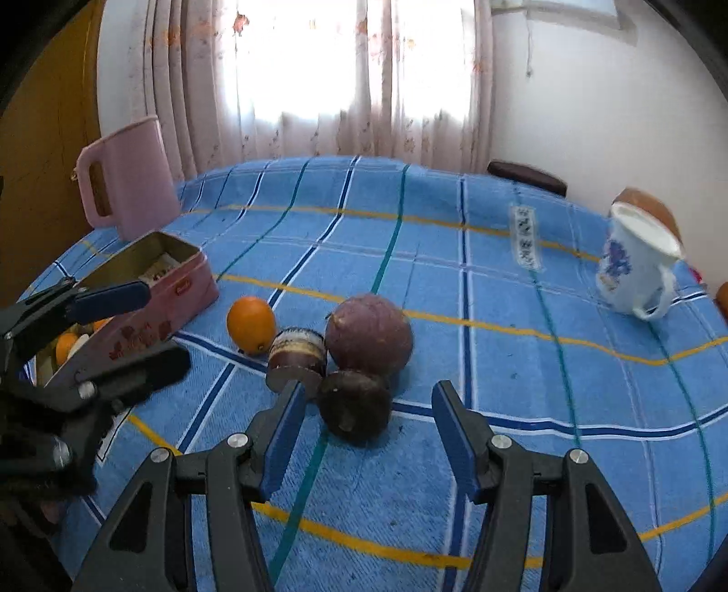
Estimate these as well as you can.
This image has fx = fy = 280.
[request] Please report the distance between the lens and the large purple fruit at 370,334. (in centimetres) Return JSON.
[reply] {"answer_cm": 13.8}
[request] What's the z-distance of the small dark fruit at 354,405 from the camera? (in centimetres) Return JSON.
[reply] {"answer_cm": 12.3}
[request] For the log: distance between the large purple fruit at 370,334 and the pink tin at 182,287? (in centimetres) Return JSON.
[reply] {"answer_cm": 16.3}
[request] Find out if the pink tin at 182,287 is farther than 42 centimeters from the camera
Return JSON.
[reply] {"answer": false}
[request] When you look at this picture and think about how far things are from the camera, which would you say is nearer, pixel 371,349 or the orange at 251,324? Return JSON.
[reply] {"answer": "pixel 371,349"}
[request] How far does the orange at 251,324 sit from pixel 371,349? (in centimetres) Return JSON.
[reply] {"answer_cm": 8.1}
